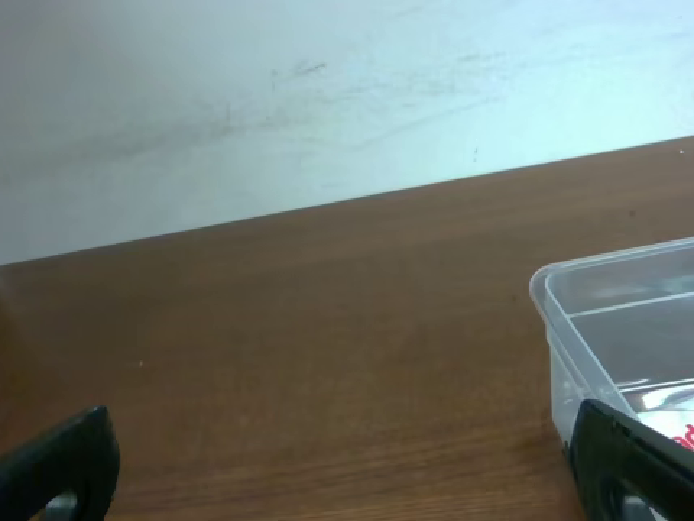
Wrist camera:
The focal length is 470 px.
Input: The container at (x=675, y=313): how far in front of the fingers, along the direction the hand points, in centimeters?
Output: ~17.4 centimeters
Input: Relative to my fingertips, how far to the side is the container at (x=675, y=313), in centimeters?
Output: 20.2 centimeters to the right
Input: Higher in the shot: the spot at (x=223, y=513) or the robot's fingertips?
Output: the robot's fingertips
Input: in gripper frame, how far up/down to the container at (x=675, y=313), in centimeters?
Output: 8.3 centimeters down
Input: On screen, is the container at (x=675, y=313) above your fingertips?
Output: yes
